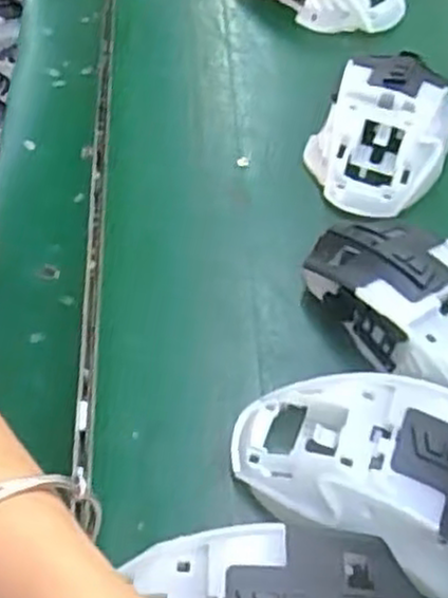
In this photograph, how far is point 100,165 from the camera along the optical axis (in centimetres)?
41.7

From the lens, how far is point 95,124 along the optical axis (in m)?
0.43

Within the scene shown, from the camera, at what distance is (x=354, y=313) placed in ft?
1.10

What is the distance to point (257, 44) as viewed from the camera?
47.5 centimetres

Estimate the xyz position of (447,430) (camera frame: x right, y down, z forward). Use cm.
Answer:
(7.9, 4.7, 28.0)

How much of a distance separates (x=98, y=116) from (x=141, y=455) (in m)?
0.21

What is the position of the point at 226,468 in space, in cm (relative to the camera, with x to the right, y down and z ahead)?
(0.1, 6.5, 30.5)

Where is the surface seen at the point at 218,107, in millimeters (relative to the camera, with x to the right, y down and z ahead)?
(-3, -106, 434)

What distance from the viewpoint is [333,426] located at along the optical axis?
0.29 meters

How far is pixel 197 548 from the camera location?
25.4 centimetres

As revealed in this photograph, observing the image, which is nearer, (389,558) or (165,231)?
(389,558)

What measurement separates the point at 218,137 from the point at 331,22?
0.393 feet

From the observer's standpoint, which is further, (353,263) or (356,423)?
(353,263)

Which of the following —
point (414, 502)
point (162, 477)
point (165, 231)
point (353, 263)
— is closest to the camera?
point (414, 502)

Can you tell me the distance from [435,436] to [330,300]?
3.33 inches

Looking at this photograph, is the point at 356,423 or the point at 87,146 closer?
the point at 356,423

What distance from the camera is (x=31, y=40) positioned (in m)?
0.46

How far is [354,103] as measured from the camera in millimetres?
391

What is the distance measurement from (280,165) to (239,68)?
3.21 inches

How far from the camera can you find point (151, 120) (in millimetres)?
434

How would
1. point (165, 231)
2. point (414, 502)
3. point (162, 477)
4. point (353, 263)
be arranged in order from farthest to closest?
point (165, 231), point (353, 263), point (162, 477), point (414, 502)

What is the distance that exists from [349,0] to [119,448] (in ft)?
1.01

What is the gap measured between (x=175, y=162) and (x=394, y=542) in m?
0.23
